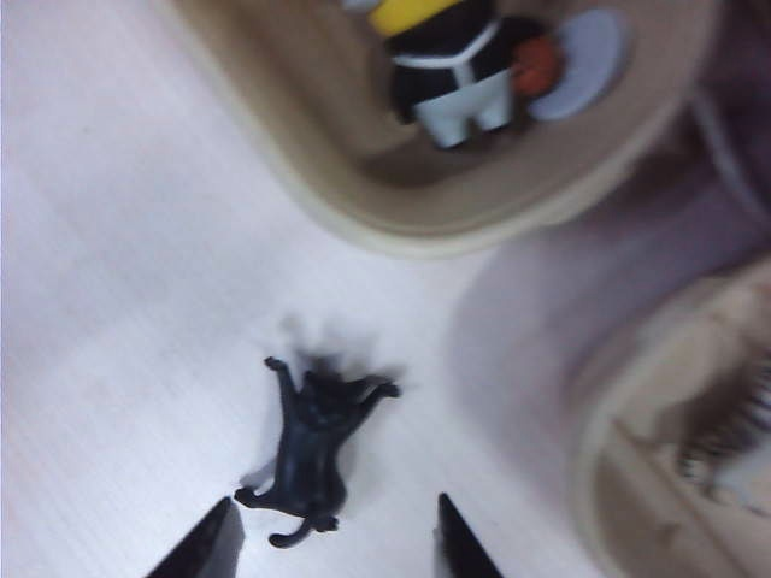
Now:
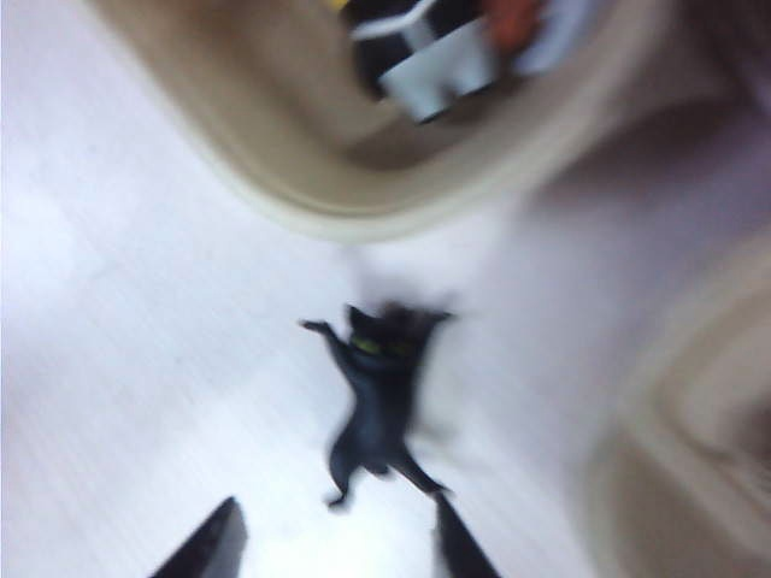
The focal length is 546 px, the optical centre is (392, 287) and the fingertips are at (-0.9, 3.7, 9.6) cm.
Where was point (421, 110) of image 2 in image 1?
[445, 138]
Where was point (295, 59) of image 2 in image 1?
[318, 69]
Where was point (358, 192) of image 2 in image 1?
[388, 208]
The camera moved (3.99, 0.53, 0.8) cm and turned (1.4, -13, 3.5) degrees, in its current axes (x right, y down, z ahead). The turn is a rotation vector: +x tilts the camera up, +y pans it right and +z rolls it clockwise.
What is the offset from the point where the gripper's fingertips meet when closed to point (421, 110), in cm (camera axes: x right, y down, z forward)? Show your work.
Same point in image 1: (445, 138)
Lens distortion: small
Without the rotation = (445, 138) rotated by (-1.4, 13, -3.5) degrees = (565, 139)
Disparity in x = 565 − 421 = 144 px
Pixels from centre = 565 − 392 = 173 px
Depth = (focal length × move right − pixels from centre × move ahead) ÷ disparity = (546 × 3.99 − 173 × 0.8) ÷ 144 = (2178.54 − 138.4) ÷ 144 = 2040.14 ÷ 144 = 14.2 cm
Right of the camera = (x − centre x) × depth ÷ focal length = (421 − 392) × 14.2 ÷ 546 = 0.8 cm
Down from the camera = (y − centre y) × depth ÷ focal length = (110 − 287) × 14.2 ÷ 546 = -4.6 cm
From the fingertips = (right, down, depth) − fingertips = (0.8, -4.6, 14.2) − (-0.9, 3.7, 9.6) = (1.7, -8.3, 4.6) cm
Between the fingers? no
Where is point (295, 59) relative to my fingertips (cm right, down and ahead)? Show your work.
Same point in image 1: (318, 69)
Lens distortion: small
Without the rotation = (318, 69) rotated by (-1.4, 13, -3.5) degrees = (430, 87)
Disparity in x = 430 − 295 = 135 px
Pixels from centre = 430 − 392 = 38 px
Depth = (focal length × move right − pixels from centre × move ahead) ÷ disparity = (546 × 3.99 − 38 × 0.8) ÷ 135 = (2178.54 − 30.4) ÷ 135 = 2148.14 ÷ 135 = 15.9 cm
Right of the camera = (x − centre x) × depth ÷ focal length = (295 − 392) × 15.9 ÷ 546 = -2.8 cm
Down from the camera = (y − centre y) × depth ÷ focal length = (59 − 287) × 15.9 ÷ 546 = -6.6 cm
From the fingertips = (right, down, depth) − fingertips = (-2.8, -6.6, 15.9) − (-0.9, 3.7, 9.6) = (-1.9, -10.3, 6.3) cm
Between the fingers? no
